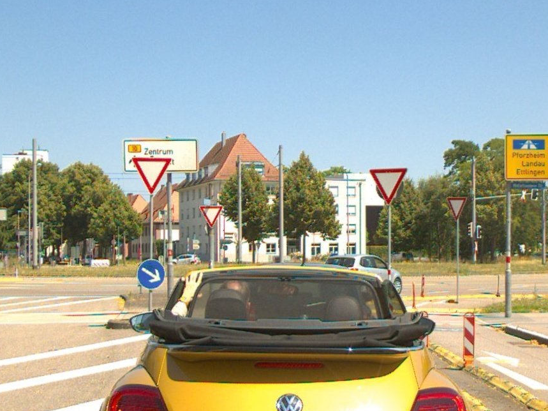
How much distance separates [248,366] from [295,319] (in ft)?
3.91

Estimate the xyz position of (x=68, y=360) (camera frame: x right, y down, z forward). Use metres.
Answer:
(-3.01, 2.17, 15.09)

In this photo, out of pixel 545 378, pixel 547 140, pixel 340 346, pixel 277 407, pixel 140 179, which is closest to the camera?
pixel 277 407

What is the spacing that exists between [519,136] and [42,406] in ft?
58.5

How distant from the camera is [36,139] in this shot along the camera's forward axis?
71014 millimetres

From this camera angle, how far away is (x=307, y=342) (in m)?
4.65

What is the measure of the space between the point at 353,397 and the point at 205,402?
24.8 inches

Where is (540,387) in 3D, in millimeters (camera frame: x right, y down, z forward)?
(3211, 2082, 12262)

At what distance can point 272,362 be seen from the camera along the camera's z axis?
451cm

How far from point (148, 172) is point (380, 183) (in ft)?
15.9

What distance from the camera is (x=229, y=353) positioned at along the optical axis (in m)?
4.38

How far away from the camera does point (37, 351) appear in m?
16.8

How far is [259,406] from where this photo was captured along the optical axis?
170 inches

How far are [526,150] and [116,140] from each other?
10158 millimetres

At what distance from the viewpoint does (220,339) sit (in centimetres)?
467

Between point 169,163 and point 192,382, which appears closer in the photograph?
point 192,382

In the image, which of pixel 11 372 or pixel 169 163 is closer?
pixel 11 372

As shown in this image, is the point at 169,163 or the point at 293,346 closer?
the point at 293,346

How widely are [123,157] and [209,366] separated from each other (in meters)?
20.9

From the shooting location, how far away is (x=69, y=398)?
1106 centimetres

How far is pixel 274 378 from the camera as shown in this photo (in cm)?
444

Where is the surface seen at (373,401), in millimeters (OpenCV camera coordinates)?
(429, 802, 4393)

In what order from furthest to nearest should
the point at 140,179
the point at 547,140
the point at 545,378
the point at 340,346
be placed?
the point at 547,140 → the point at 140,179 → the point at 545,378 → the point at 340,346
